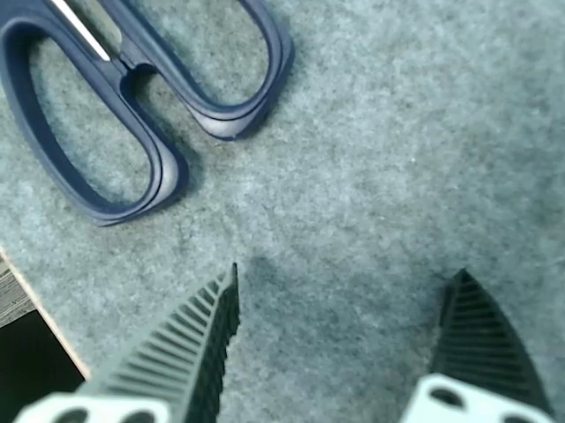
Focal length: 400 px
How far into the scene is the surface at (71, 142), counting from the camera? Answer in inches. Depth: 4.8 in.
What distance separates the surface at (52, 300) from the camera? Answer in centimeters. Its depth is about 13.1 cm.
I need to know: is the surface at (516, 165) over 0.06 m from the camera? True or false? true
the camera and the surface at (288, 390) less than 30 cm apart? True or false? true
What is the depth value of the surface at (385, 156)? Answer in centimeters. 11.1 cm, roughly.
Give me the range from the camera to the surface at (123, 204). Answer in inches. Depth: 4.8 in.
